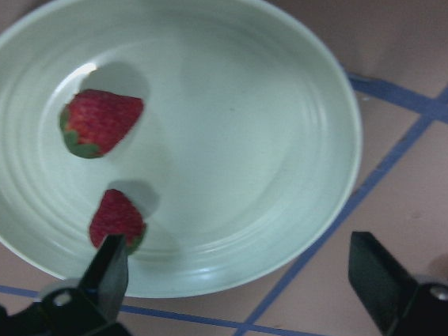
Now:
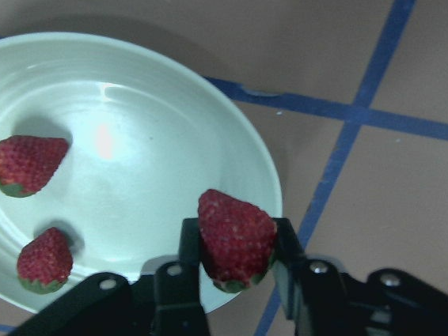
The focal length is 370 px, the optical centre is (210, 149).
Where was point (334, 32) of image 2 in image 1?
[443, 26]
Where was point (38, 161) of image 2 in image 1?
[120, 122]
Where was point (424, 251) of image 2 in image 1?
[444, 239]
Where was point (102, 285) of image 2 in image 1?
on the gripper
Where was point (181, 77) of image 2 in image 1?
[302, 52]
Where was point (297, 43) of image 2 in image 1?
[405, 31]
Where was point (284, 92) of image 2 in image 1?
[376, 79]
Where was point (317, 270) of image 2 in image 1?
on the gripper
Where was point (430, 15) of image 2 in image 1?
out of view
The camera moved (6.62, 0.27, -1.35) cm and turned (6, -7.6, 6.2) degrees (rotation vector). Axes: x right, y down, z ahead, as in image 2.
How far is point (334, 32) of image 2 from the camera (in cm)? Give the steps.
Same point in image 1: (443, 26)
Lens distortion: small
With the camera's turn undone = (443, 26) rotated by (-6, 7.6, -6.2) degrees = (494, 30)
Parallax in x = 494 − 334 = 160 px
Pixels from centre = 494 − 210 = 284 px
Depth = (focal length × move right − pixels from centre × move ahead) ÷ parallax = (370 × 6.62 − 284 × (-1.35)) ÷ 160 = (2449.4 − (-383.4)) ÷ 160 = 2832.8 ÷ 160 = 17.7 cm
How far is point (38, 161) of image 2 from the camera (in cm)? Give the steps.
Same point in image 1: (120, 122)
Lens distortion: small
With the camera's turn undone = (120, 122) rotated by (-6, 7.6, -6.2) degrees = (170, 168)
Parallax in x = 170 − 38 = 132 px
Pixels from centre = 170 − 210 = -40 px
Depth = (focal length × move right − pixels from centre × move ahead) ÷ parallax = (370 × 6.62 − (-40) × (-1.35)) ÷ 132 = (2449.4 − 54) ÷ 132 = 2395.4 ÷ 132 = 18.1 cm
